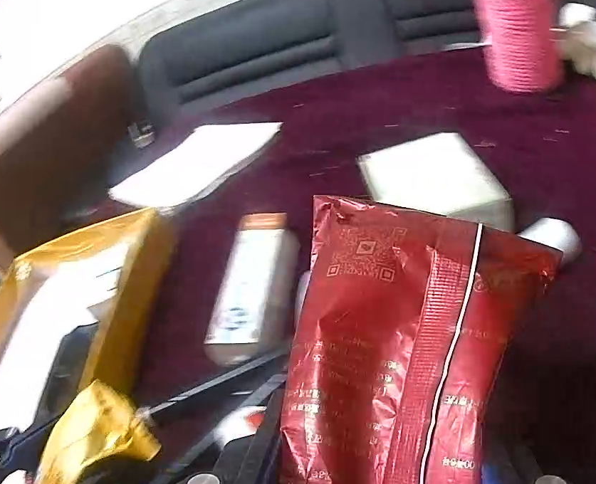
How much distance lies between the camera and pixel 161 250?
407mm

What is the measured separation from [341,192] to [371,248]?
261 millimetres

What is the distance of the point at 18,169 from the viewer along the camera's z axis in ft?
3.973

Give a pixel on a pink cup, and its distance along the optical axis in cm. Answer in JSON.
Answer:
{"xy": [516, 24], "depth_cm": 36.1}

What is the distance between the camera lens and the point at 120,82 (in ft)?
5.504

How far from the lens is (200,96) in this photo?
5.017 feet

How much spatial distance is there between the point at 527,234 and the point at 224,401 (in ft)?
0.720

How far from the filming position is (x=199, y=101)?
1530 mm

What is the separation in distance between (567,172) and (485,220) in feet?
0.400

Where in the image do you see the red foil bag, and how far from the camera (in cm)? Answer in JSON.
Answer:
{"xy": [406, 366], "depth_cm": 10.4}

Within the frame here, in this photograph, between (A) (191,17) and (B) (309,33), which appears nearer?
(B) (309,33)

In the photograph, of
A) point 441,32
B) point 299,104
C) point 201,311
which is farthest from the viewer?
point 441,32

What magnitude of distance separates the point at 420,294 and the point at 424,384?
1.06 inches

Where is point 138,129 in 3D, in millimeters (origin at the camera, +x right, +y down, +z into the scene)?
(-648, -456, 1637)

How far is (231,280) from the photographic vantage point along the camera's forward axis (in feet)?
1.034

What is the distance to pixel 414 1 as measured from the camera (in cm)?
120.7

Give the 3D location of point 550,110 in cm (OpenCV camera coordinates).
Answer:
(24.9, -14.1, 37.6)

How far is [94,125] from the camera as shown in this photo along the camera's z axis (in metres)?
1.535

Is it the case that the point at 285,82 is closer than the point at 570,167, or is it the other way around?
the point at 570,167
